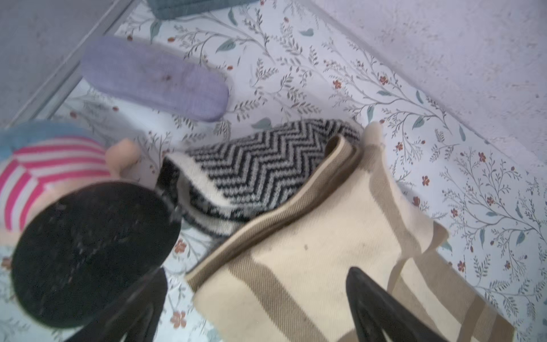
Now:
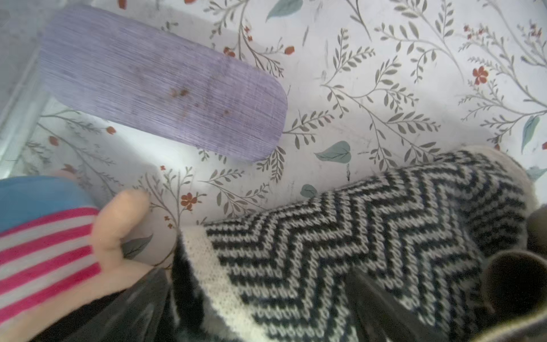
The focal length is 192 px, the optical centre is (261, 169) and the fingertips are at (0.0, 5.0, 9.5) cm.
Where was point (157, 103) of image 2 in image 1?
[153, 83]
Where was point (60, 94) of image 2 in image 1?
[92, 77]
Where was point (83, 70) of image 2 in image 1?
[110, 65]
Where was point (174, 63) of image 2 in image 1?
[163, 64]
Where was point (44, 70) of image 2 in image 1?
[86, 65]
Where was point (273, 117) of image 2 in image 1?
[219, 94]
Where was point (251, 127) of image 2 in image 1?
[207, 98]
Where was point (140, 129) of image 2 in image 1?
[140, 99]
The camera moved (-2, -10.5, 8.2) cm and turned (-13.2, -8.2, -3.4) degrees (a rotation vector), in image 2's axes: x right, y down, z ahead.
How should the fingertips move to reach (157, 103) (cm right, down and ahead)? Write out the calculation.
In image 1: (153, 83)
Lens distortion: small
Without the rotation = (153, 83) rotated by (13.2, 8.2, 3.4) degrees = (181, 25)
Disparity in y = 25 - 103 = -78 px
Pixels from centre = 25 - 169 = -144 px
Depth = (focal length · move down - pixels from centre · move ahead) / disparity = (192 · (-10.5) - (-144) · 8.2) / (-78) = (-2016 - (-1180.8)) / (-78) = -835.2 / (-78) = 10.7 cm
Right of the camera ≈ -5.7 cm
Down from the camera ≈ -3.5 cm
From the fingertips = (right, down, depth) - fingertips = (-5.7, -3.5, 10.7) - (0.0, 5.0, 9.5) = (-5.7, -8.5, 1.2) cm
If I closed now, would that point be between the fingertips? no
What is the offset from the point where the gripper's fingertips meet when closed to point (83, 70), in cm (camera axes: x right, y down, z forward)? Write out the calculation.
In image 1: (110, 65)
Lens distortion: small, but non-square pixels can throw off triangulation
Depth ≈ 11.5 cm
Right of the camera ≈ -10.7 cm
Down from the camera ≈ -5.6 cm
From the fingertips = (right, down, depth) - fingertips = (-10.7, -5.6, 11.5) - (0.0, 5.0, 9.5) = (-10.7, -10.6, 2.0) cm
If I closed now, would that point be between the fingertips? no
